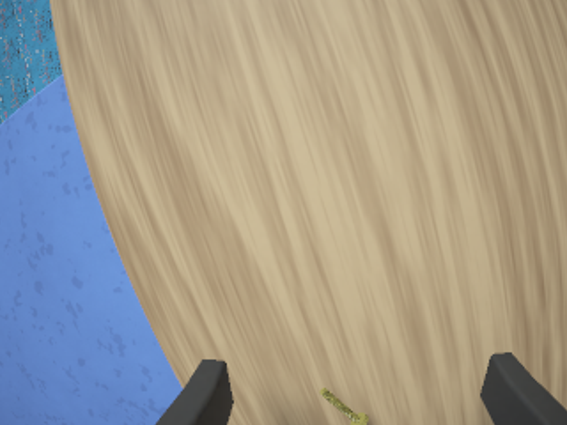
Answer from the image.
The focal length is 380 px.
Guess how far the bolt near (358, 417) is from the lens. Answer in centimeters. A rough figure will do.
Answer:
16 centimeters, roughly.
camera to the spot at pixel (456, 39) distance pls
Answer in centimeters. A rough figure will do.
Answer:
I'd estimate 13 centimeters.
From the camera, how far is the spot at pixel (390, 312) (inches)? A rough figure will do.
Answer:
Approximately 6 inches.
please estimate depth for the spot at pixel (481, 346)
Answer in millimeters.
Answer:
146 millimeters.
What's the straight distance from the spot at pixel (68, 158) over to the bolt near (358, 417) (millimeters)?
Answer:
Roughly 188 millimeters.
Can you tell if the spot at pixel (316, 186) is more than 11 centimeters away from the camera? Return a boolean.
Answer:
True
